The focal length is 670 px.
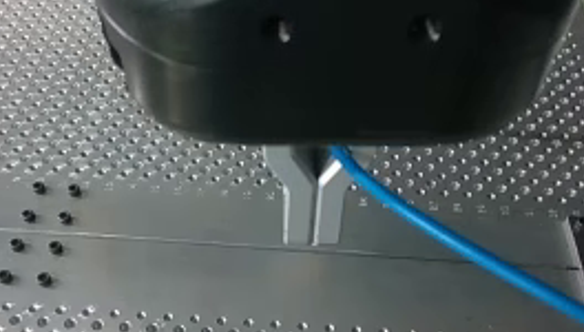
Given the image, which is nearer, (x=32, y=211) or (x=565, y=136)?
(x=32, y=211)

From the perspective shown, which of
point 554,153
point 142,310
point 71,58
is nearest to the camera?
point 142,310

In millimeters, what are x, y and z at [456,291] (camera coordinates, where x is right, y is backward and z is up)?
(127, -521, -97)

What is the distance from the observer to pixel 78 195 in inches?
22.21

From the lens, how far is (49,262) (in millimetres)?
517

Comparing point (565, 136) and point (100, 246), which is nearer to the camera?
point (100, 246)

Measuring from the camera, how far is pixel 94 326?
483 millimetres

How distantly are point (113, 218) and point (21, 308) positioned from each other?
0.103 meters

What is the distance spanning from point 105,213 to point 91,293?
0.255 ft

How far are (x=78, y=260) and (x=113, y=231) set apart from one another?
0.037 metres

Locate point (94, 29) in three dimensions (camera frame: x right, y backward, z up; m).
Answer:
(-0.213, -0.722, 0.146)

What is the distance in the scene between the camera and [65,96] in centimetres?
64.8

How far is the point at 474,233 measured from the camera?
561mm

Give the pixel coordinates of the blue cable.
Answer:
(496, 266)

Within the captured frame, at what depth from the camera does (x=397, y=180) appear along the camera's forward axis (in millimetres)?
596

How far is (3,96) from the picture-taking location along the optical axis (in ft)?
2.113

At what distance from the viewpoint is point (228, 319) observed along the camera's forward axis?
49.2cm

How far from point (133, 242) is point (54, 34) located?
296 mm
